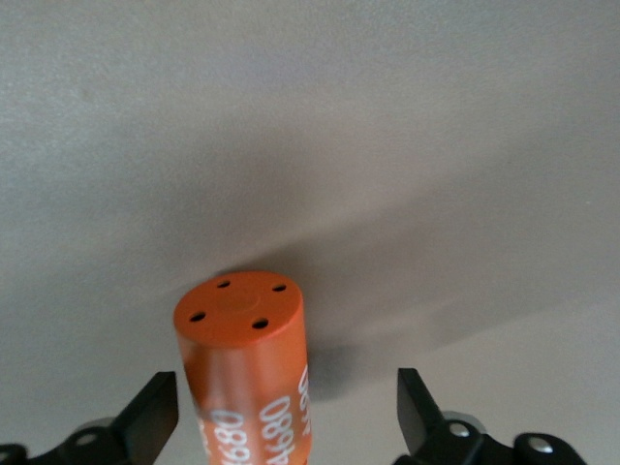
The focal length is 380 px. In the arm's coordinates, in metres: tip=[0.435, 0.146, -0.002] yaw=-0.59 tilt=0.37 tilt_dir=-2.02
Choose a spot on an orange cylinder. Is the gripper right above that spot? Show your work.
Orange cylinder: pixel (247, 359)
Where the gripper would land: (289, 378)
Offset right in the picture: about -0.012 m
Offset up in the picture: about 0.043 m
Picture right, in the arm's axes = (cos(yaw), sin(yaw)) = (cos(-0.59), sin(-0.59)) = (0.831, -0.556)
Picture up, in the arm's axes = (-sin(yaw), cos(yaw)) = (0.556, 0.831)
Move = offset right * picture right + offset up * picture up = -0.012 * (0.831, -0.556) + 0.043 * (0.556, 0.831) = (0.014, 0.042) m
Target = tip + move = (0.435, 0.146) + (0.014, 0.042) = (0.449, 0.188) m
Distance to move = sqrt(0.014^2 + 0.042^2) = 0.044 m
Lined up (within 0.02 m)? 0.044 >= 0.02, so no
